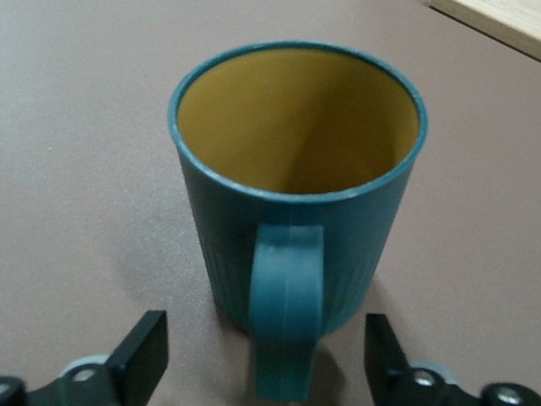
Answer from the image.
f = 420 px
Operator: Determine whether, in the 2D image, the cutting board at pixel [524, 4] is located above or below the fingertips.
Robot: above
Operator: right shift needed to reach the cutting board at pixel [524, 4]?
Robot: yes
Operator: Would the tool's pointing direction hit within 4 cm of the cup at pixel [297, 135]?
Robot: no
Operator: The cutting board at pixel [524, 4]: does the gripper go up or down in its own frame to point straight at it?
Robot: up
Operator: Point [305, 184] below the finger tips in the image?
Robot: no
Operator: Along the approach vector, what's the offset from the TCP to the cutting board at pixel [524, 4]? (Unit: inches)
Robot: roughly 9.7 in
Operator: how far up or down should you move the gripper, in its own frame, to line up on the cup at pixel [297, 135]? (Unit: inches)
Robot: up by 3.2 in
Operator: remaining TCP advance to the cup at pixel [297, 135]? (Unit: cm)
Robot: roughly 3.5 cm
